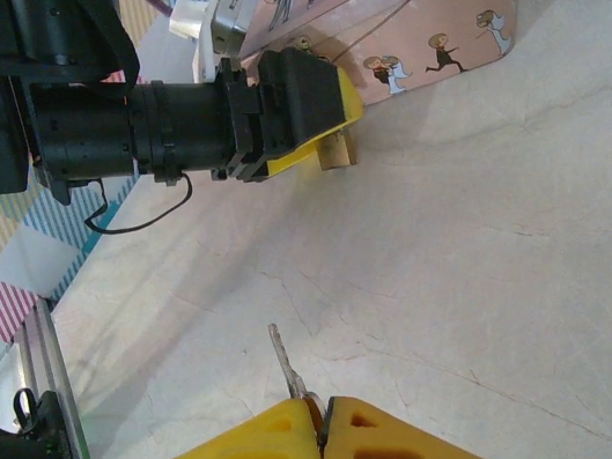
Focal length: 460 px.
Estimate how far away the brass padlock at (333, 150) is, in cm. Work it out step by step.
Physical size ≈ 3.1 cm
Edges: (317, 155), (356, 144)
Apparent size = √((356 - 317)² + (155 - 144)²) = 41 px
Distance = focal length · physical size / apparent size = 460 · 3.1 / 41 = 34.8 cm
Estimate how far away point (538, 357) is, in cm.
20.5
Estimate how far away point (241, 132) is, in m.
0.261
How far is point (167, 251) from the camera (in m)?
0.473
